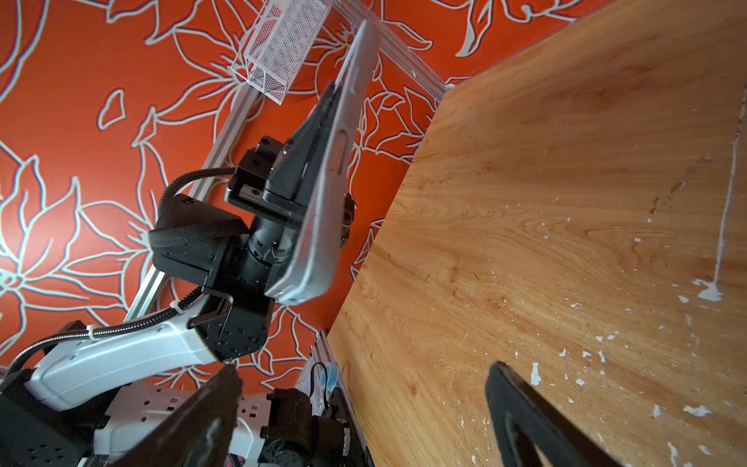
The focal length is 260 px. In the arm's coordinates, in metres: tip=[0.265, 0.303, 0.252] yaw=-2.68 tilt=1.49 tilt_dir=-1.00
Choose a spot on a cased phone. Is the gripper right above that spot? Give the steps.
Cased phone: pixel (331, 182)
Going straight down, the gripper lands: below the image
Offset right in the image ≈ 0.036 m
Offset up in the image ≈ 0.043 m
Image right, in the arm's axes = (cos(yaw), sin(yaw)) = (cos(-2.68), sin(-2.68)) = (-0.895, -0.445)
Image up, in the arm's axes = (-sin(yaw), cos(yaw)) = (0.445, -0.895)
Move = offset right * image right + offset up * image up = 0.036 * (-0.895, -0.445) + 0.043 * (0.445, -0.895) = (-0.013, -0.055) m
Goal = tip + move = (0.265, 0.303) + (-0.013, -0.055) = (0.252, 0.248) m
Length of the move = sqrt((-0.013)^2 + (-0.055)^2) = 0.057 m
Lined up (within 0.02 m)? 0.057 >= 0.02, so no
